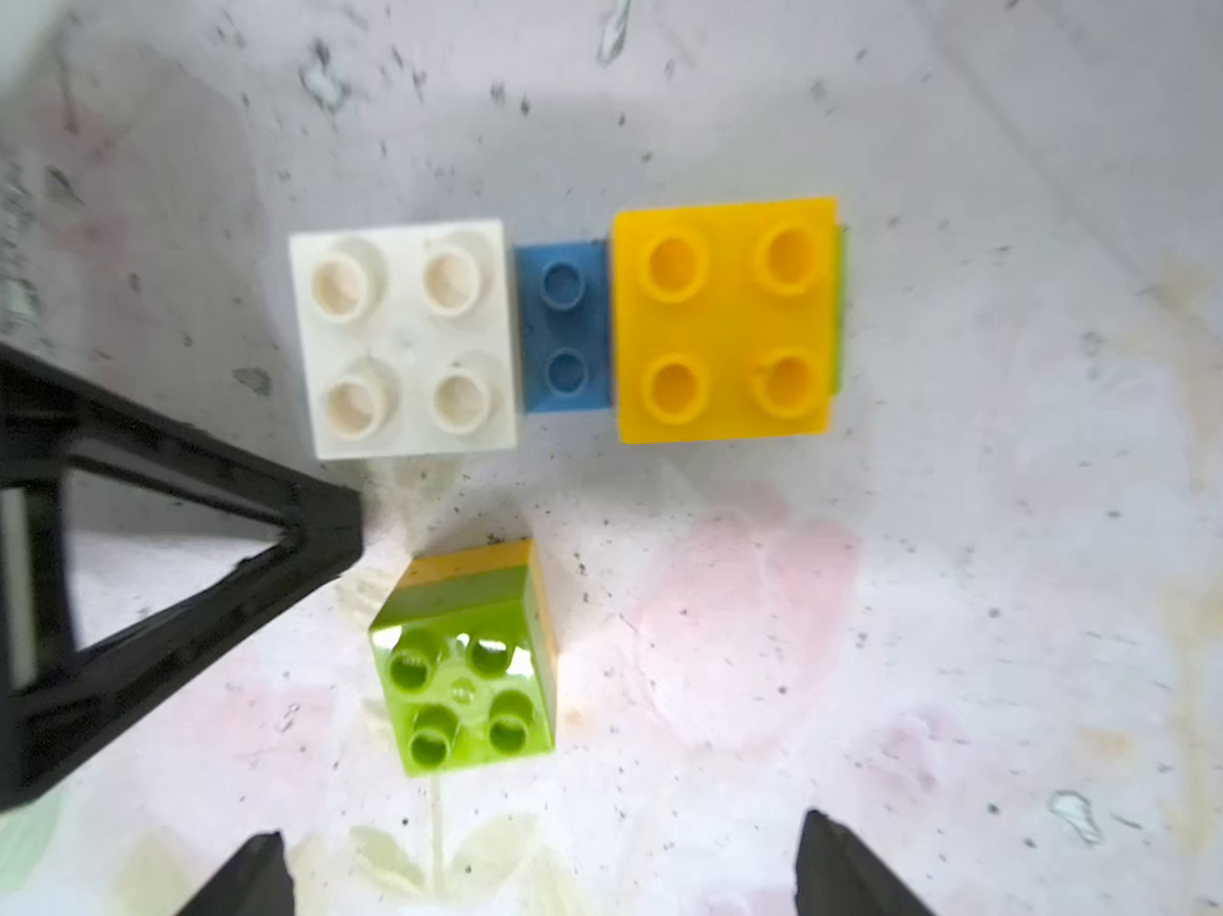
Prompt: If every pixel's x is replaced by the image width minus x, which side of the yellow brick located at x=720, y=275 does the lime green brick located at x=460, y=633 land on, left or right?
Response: Right

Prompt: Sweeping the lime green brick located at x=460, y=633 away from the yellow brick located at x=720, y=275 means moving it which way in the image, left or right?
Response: Left

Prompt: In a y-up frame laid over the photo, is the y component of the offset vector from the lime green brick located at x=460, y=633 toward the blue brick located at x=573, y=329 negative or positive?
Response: Positive

